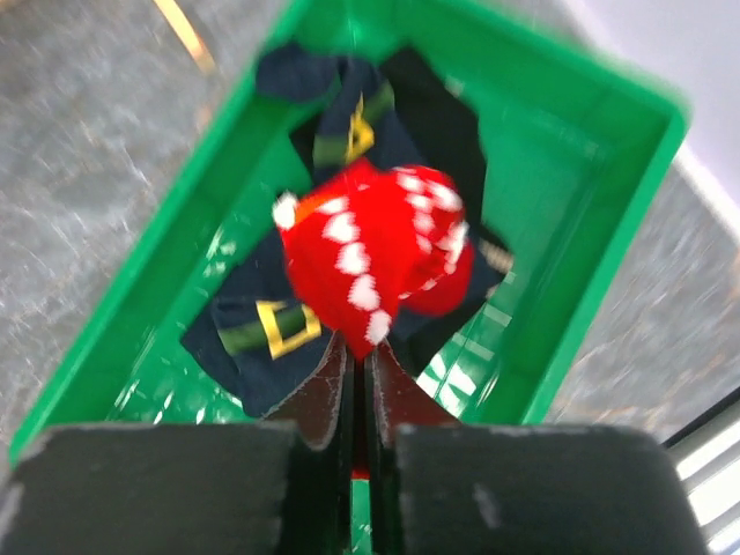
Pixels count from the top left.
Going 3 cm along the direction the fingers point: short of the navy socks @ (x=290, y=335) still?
Yes.

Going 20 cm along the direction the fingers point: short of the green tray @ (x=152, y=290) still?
No.

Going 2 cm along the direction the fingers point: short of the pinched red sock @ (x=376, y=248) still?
No.

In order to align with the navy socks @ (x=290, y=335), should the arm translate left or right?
The navy socks @ (x=290, y=335)? left.

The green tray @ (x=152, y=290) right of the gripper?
No.

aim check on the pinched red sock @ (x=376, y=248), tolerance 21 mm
No.

